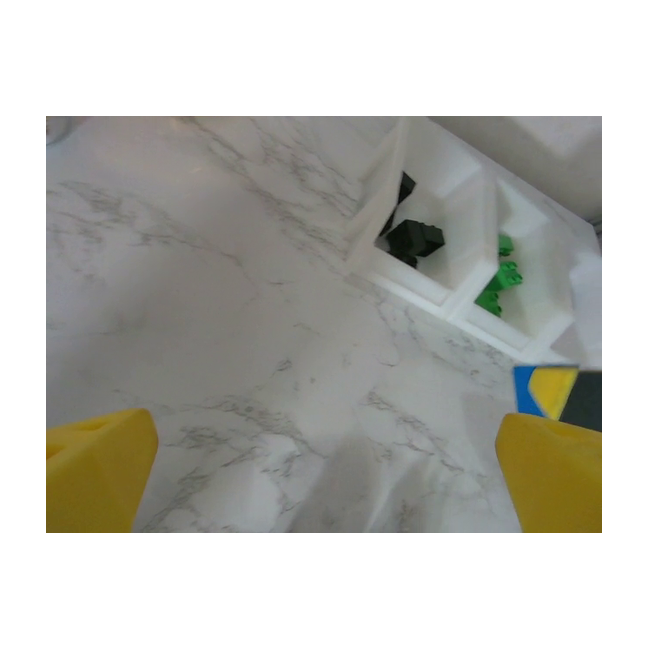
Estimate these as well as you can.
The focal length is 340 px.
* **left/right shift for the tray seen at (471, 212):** right 15 cm
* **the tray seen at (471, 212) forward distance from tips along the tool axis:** 30 cm
